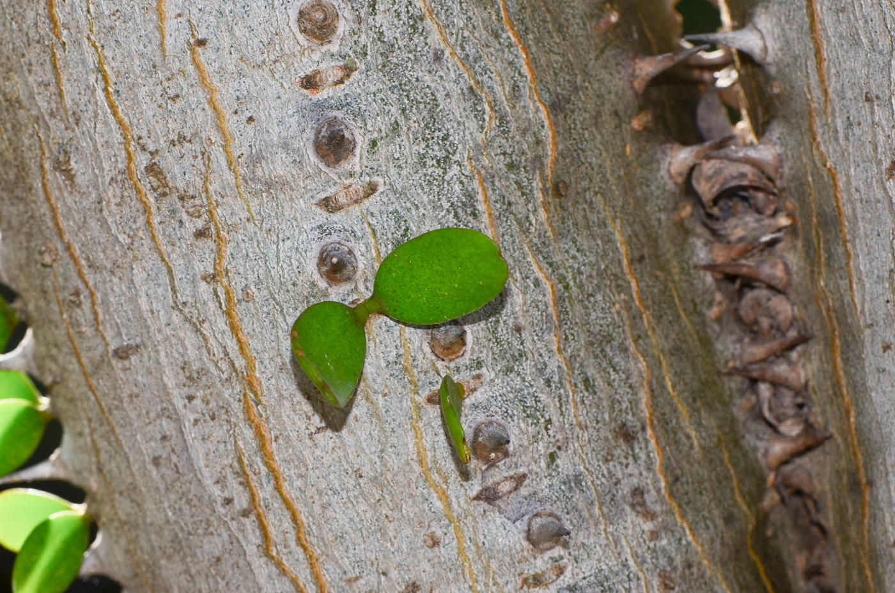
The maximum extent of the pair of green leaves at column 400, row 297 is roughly 4.0 cm.
